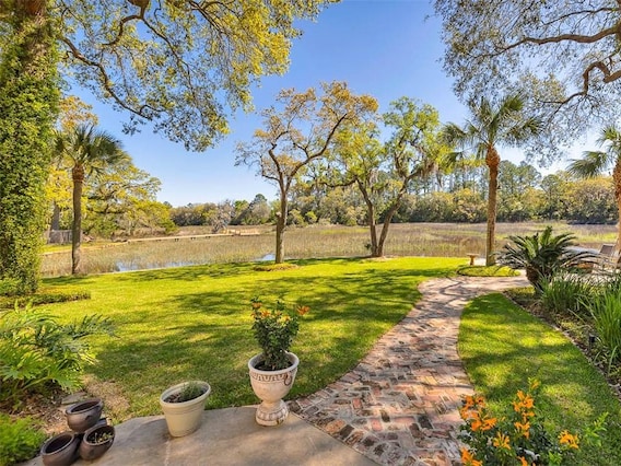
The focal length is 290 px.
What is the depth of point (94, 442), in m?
2.241
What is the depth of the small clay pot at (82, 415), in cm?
233.8
